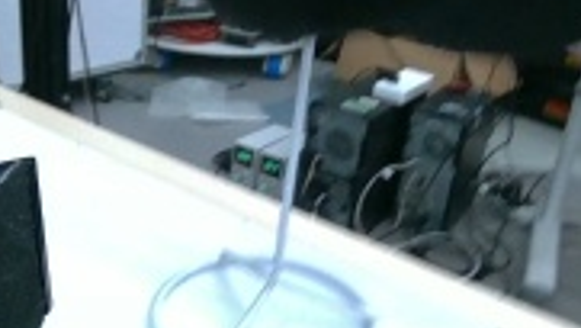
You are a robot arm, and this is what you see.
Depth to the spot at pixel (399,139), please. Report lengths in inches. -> 74.3 in
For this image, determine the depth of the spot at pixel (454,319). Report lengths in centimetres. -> 45.2 cm
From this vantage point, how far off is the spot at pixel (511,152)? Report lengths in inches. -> 107.7 in
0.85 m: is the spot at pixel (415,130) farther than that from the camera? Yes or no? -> yes
